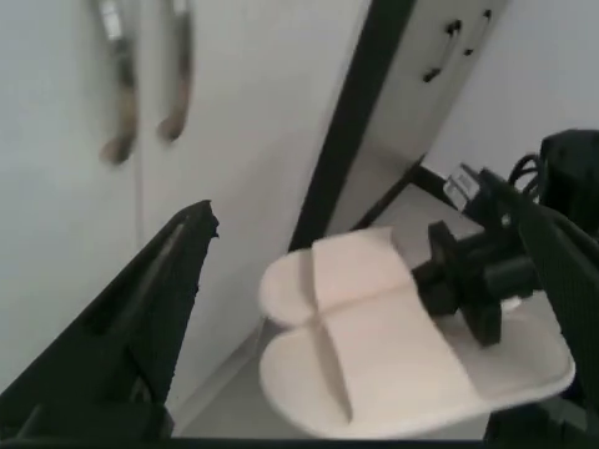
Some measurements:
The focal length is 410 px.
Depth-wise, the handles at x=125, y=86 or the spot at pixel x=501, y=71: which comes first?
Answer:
The handles at x=125, y=86
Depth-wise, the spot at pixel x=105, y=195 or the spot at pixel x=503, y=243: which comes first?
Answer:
The spot at pixel x=105, y=195
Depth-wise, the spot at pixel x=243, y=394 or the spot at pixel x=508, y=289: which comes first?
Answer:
The spot at pixel x=508, y=289
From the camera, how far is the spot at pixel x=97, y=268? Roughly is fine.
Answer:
22 cm
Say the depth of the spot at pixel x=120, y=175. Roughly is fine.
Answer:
21 cm
